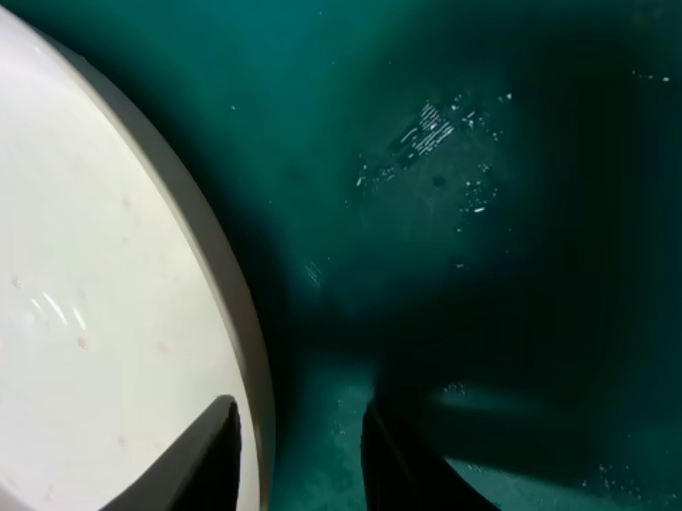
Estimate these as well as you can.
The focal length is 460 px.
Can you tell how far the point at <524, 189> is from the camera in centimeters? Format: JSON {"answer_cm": 7.5}
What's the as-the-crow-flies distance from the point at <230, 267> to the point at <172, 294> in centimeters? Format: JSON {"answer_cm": 1.8}
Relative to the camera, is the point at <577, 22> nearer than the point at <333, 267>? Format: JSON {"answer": true}
